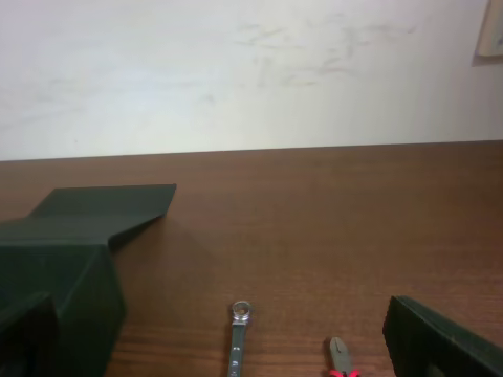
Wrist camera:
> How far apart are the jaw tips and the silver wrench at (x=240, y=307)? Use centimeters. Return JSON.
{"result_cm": 25}
